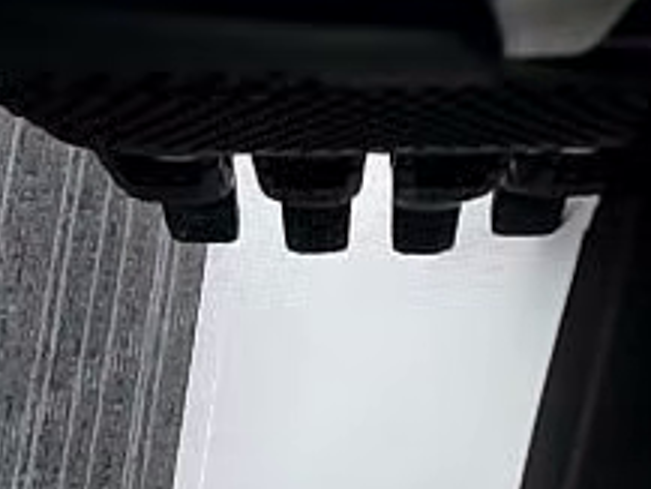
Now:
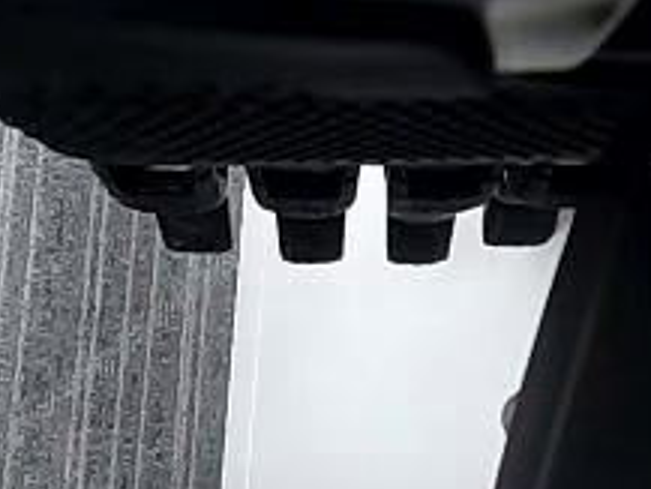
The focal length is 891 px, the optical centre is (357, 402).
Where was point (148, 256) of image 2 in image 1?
[107, 302]
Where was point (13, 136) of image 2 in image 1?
out of view
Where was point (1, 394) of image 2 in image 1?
out of view
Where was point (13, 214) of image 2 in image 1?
out of view
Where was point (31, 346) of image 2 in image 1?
out of view
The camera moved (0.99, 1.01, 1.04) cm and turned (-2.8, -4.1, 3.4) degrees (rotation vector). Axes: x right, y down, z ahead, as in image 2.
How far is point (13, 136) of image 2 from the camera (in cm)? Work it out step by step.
Same point in image 1: out of view, so can't triangulate
Estimated depth ≈ 57.9 cm
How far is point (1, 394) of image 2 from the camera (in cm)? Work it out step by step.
Same point in image 1: out of view, so can't triangulate
Estimated depth ≈ 55.7 cm
